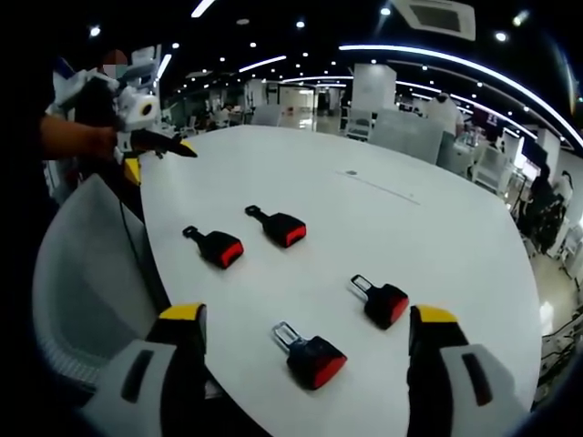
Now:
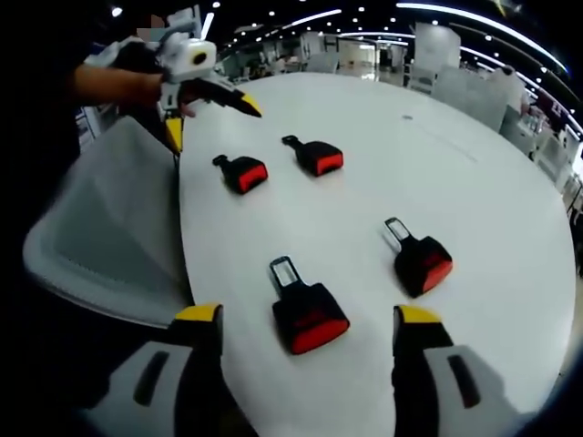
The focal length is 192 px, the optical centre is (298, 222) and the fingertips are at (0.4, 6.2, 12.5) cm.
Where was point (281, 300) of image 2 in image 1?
[291, 355]
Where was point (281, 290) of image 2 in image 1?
[288, 348]
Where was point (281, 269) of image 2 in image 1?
[282, 331]
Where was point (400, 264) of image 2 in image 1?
[369, 308]
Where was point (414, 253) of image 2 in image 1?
[378, 298]
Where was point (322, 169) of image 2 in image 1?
[290, 241]
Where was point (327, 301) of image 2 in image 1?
[327, 347]
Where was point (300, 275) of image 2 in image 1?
[298, 333]
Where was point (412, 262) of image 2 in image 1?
[378, 305]
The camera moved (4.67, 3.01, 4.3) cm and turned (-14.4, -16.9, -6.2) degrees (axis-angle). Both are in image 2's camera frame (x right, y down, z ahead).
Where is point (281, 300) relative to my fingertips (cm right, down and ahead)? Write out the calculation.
Same point in image 1: (291, 355)
Lens distortion: significant, but it mostly cancels in the depth
Without the rotation = (291, 355) rotated by (14.4, 16.9, 6.2) degrees = (336, 296)
Parallax in x = 336 - 281 = 55 px
Pixels from centre = 336 - 298 = 38 px
Depth = (focal length · move right - pixels from centre · move ahead) / parallax = (192 · 4.67 - 38 · 4.3) / 55 = (896.64 - 163.4) / 55 = 733.24 / 55 = 13.3 cm
Right of the camera ≈ -1.2 cm
Down from the camera ≈ 5.8 cm
From the fingertips = (right, down, depth) - fingertips = (-1.2, 5.8, 13.3) - (0.4, 6.2, 12.5) = (-1.6, -0.4, 0.8) cm
Between the fingers? maybe
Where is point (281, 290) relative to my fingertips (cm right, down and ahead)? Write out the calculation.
Same point in image 1: (288, 348)
Lens distortion: too large to triangulate
Depth by eye ≈ 15.6 cm
Right of the camera ≈ -1.4 cm
Down from the camera ≈ 5.9 cm
From the fingertips = (right, down, depth) - fingertips = (-1.4, 5.9, 15.6) - (0.4, 6.2, 12.5) = (-1.8, -0.3, 3.1) cm
Between the fingers? no
